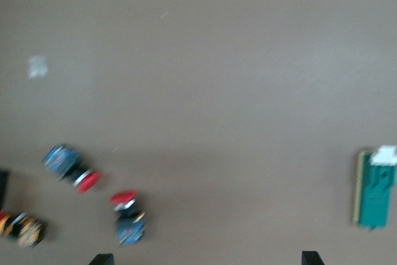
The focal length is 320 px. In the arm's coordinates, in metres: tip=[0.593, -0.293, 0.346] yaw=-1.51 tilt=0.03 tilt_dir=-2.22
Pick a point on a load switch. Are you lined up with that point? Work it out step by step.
Load switch: pixel (376, 187)
Going straight down, the gripper lands at: (219, 155)
Gap right in the picture ≈ 0.241 m
Gap up in the picture ≈ -0.051 m
Picture right, in the arm's axes = (cos(yaw), sin(yaw)) = (cos(-1.51), sin(-1.51)) = (0.061, -0.998)
Picture up, in the arm's axes = (-sin(yaw), cos(yaw)) = (0.998, 0.061)
Move = gap right × picture right + gap up × picture up = 0.241 × (0.061, -0.998) + (-0.051) × (0.998, 0.061) = (-0.036, -0.244) m
Target = tip + move = (0.593, -0.293) + (-0.036, -0.244) = (0.557, -0.537) m
Length of the move = √((-0.036)² + (-0.244)²) = 0.247 m
Lined up (within 0.02 m)? 0.247 ≥ 0.02, so no
